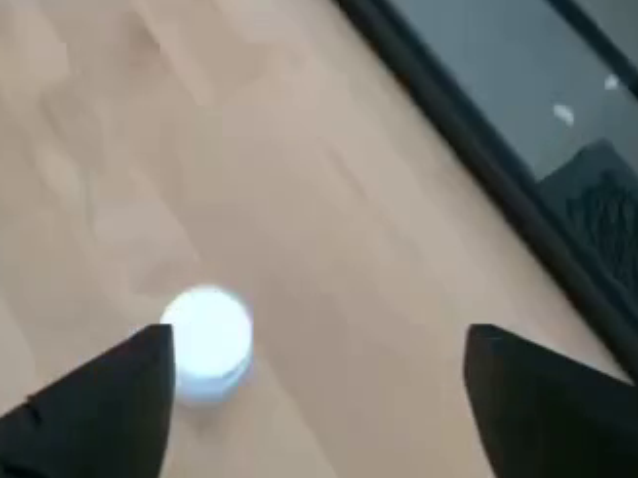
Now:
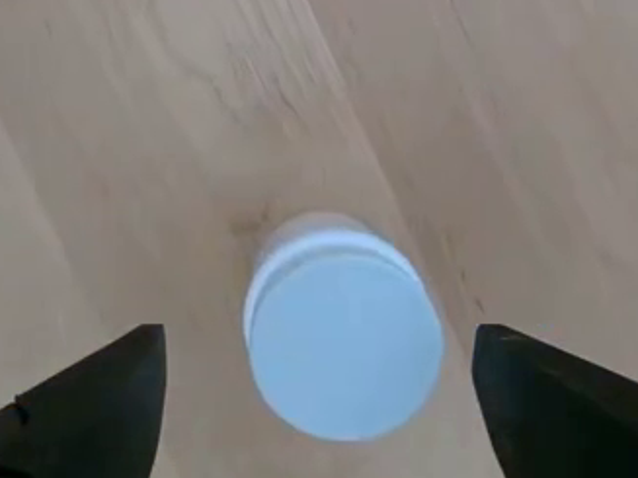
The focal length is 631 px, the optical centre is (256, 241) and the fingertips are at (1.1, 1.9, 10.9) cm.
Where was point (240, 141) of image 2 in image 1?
[145, 290]
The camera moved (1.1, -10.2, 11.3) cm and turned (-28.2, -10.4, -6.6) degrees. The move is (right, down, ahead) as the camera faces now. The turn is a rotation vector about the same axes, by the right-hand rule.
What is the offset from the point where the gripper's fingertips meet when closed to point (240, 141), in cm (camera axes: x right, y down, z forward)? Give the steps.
In image 1: (145, 290)
Lens distortion: small
With the camera's turn undone = (145, 290) rotated by (28.2, 10.4, 6.6) degrees = (272, -43)
Shift in y = -43 - 141 = -184 px
Pixels from centre = -43 - 241 = -284 px
Depth = (focal length × move down - pixels from centre × move ahead) / shift = (631 × (-10.2) - (-284) × 11.3) / (-184) = (-6436.2 - (-3209.2)) / (-184) = -3227 / (-184) = 17.5 cm
Right of the camera = (x - centre x) × depth / focal length = (240 - 256) × 17.5 / 631 = -0.4 cm
Down from the camera = (y - centre y) × depth / focal length = (141 - 241) × 17.5 / 631 = -2.8 cm
From the fingertips = (right, down, depth) - fingertips = (-0.4, -2.8, 17.5) - (1.1, 1.9, 10.9) = (-1.5, -4.7, 6.6) cm
If I closed now, would that point be between the fingertips? no
